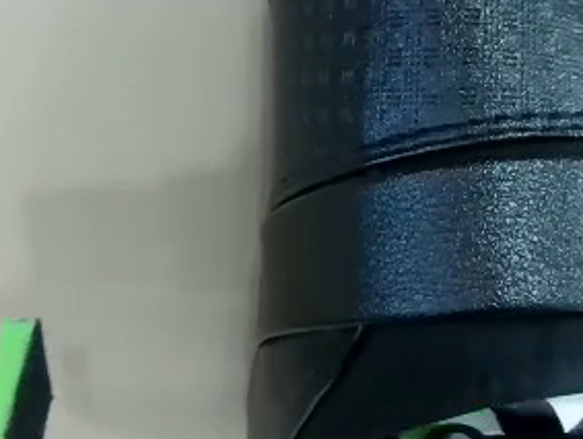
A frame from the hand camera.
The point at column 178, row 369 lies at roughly 8.5 in from the camera.
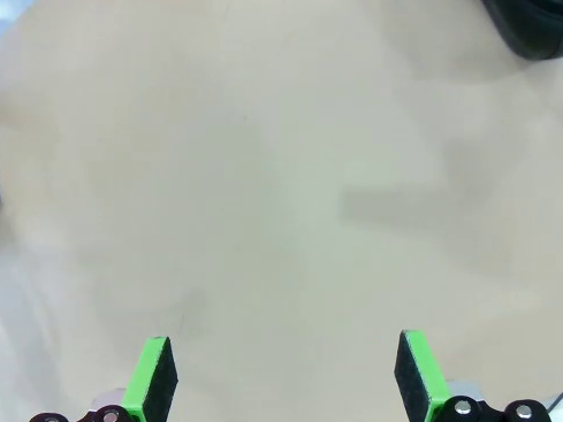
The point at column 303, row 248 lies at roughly 13.9 in from the camera.
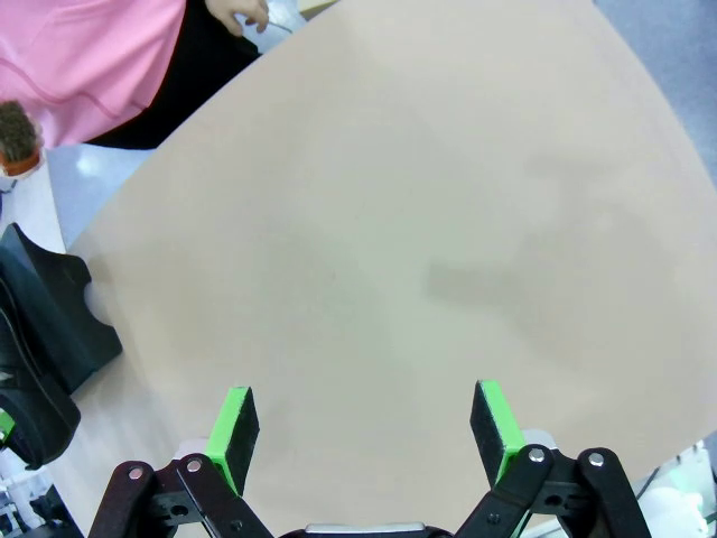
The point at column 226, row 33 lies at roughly 23.3 in from the camera.
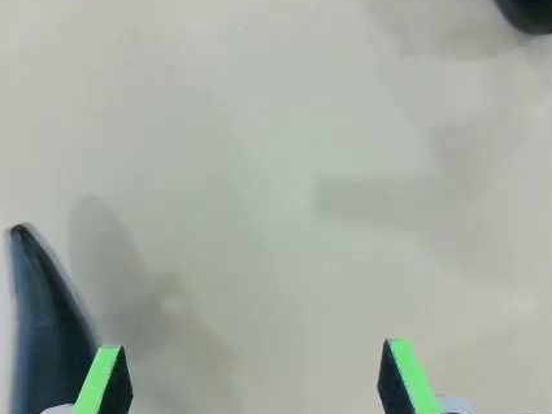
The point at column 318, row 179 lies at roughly 13.3 in from the camera.
